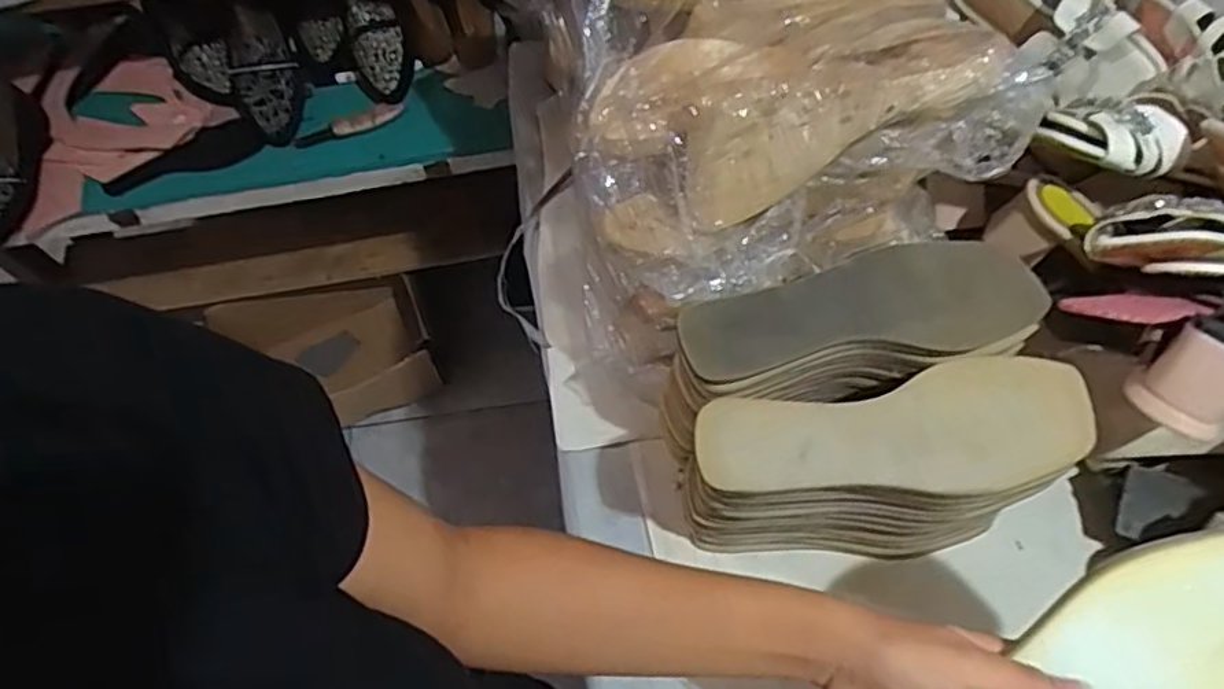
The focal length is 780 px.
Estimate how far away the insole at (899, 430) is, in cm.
47.5
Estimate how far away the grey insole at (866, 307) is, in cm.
50.3
